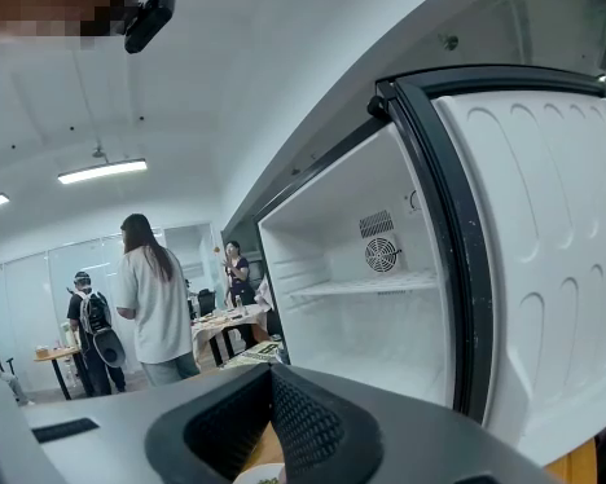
### Pixel 262,179 — depth?
A: 2.17 m
B: 4.29 m
A

### camera to pixel 157,109 distance pls
A: 8.84 m
B: 4.27 m
C: 2.06 m
C

### Which of these two is further from the camera: pixel 187,184, pixel 368,343?
A: pixel 368,343
B: pixel 187,184
B

### How far back from the lens is pixel 314,229?
A: 0.59 m
B: 0.38 m
A

### Length of the straight line joining pixel 314,229 and pixel 187,184?
A: 3.61 m
B: 1.98 m
A

### Has pixel 174,172 got more than 6 m of space between it and the camera?
A: No
B: Yes
A

### Could you estimate how far pixel 187,123 is from the camera?
A: 1.28 m
B: 2.54 m
B

